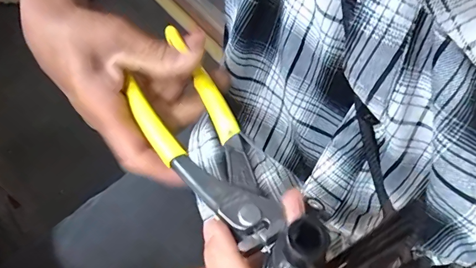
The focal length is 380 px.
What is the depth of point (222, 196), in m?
0.208
